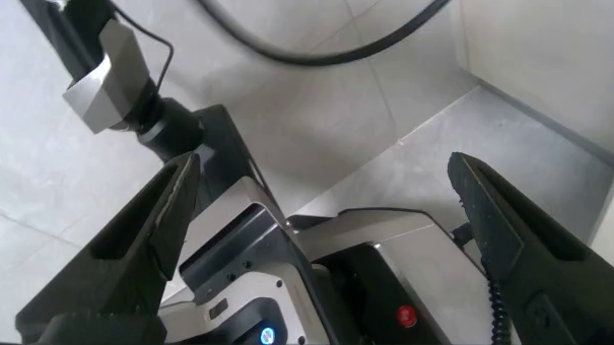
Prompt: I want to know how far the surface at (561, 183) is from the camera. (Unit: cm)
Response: 67.7

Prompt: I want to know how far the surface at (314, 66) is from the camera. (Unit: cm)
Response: 69.5

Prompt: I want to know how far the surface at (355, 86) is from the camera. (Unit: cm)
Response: 76.2

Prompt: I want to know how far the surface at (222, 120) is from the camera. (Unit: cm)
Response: 63.1

